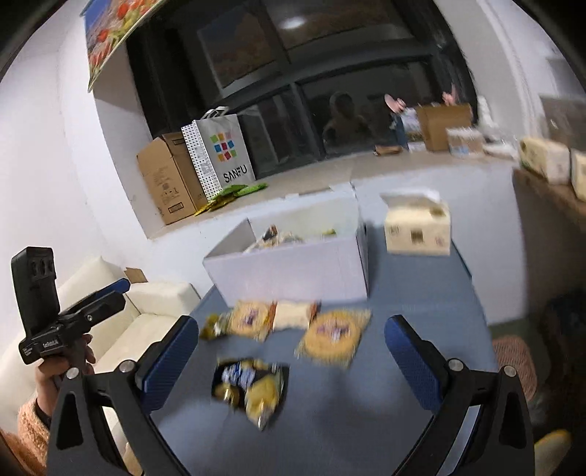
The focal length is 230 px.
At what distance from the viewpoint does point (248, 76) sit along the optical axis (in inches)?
36.79

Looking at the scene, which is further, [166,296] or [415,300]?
[166,296]

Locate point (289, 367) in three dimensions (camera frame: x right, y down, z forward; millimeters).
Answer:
(1, 158, 284)

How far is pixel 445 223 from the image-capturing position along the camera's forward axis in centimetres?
32.3

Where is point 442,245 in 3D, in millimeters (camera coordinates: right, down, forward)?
(284, -14, 346)

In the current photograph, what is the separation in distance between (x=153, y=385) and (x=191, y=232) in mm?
798

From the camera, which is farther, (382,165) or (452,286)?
(382,165)

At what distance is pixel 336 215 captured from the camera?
500 mm

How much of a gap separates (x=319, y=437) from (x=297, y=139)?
1.140 metres

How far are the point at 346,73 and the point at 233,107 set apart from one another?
606 mm

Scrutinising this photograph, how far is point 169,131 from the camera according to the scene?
107.7cm

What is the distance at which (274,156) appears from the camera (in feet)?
3.674

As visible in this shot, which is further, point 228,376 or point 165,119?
point 165,119

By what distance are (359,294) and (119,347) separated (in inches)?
48.67

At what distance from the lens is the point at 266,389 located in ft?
0.744

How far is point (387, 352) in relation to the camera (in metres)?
0.249

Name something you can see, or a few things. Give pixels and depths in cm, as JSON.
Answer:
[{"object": "bag", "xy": [222, 154], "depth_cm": 95.9}, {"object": "blue table", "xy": [422, 310], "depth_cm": 28.0}, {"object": "dark blue-and-yellow packet", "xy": [249, 385], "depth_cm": 22.3}, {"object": "white open box", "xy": [293, 275], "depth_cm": 36.1}, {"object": "cream tissue box", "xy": [417, 227], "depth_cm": 36.1}, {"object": "white sofa", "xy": [146, 310], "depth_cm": 111.7}]

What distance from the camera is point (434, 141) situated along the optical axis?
53.7 centimetres
